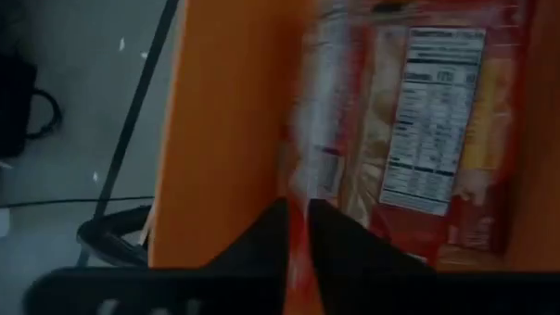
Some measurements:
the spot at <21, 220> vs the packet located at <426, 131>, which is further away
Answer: the spot at <21, 220>
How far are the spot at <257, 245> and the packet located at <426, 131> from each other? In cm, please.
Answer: 14.8 cm
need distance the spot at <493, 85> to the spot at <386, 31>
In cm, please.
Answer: 6.9 cm
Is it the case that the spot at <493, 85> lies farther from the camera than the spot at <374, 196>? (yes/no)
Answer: no
